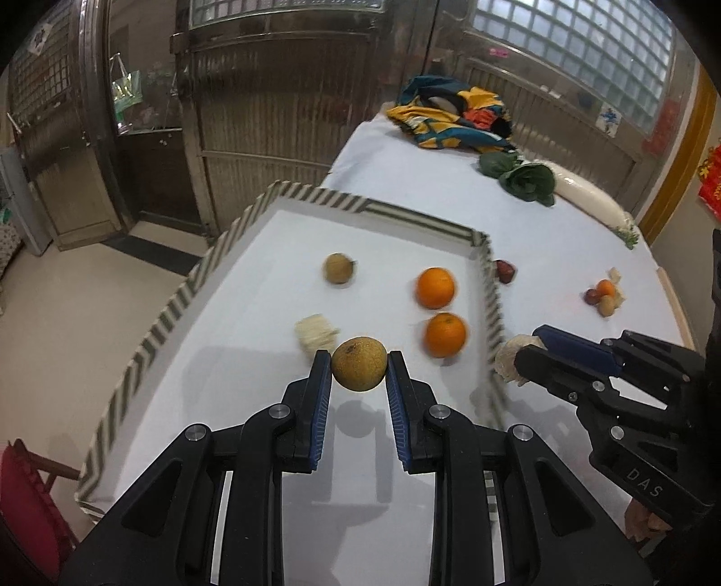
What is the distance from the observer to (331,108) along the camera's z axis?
2.153 ft

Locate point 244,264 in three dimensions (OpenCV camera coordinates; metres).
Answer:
(-0.099, -0.026, 0.231)

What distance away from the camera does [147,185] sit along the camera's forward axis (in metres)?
1.173

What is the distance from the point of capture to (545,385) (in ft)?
0.356

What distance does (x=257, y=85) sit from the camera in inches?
24.58

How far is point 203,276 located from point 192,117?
0.956 metres

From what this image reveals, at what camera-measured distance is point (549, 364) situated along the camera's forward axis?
108 mm

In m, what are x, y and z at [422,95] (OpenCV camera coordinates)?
(0.155, -0.468, 0.518)

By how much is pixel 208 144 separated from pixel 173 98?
0.370 meters

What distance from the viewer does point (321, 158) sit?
796 mm

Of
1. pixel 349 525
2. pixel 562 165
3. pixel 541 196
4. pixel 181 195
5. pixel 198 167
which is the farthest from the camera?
pixel 181 195

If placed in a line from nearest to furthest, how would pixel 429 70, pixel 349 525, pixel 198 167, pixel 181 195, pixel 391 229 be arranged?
pixel 349 525, pixel 391 229, pixel 429 70, pixel 198 167, pixel 181 195

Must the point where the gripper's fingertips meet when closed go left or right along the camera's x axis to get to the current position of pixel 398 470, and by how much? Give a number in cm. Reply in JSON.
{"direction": "right", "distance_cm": 2.6}

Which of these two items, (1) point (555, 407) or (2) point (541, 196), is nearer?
(1) point (555, 407)

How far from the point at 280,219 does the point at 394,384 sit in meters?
0.230

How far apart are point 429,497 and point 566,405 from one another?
151 mm

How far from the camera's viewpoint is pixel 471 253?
10.57 inches

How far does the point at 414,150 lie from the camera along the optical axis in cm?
45.7

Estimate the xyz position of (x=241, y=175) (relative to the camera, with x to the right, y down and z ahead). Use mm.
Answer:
(-428, -444, 905)

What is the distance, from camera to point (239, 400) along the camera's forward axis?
159 mm

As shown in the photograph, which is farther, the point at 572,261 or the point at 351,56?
the point at 351,56

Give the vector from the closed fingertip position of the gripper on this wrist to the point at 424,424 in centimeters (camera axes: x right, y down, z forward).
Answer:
(2.1, 0.5, -5.3)

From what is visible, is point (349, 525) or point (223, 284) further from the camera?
point (223, 284)

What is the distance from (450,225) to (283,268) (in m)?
0.164

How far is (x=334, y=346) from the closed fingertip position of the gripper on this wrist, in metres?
0.040

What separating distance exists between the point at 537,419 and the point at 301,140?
883mm

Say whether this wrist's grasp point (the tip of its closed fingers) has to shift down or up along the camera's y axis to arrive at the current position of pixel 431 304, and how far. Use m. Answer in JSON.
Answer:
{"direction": "up", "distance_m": 0.027}
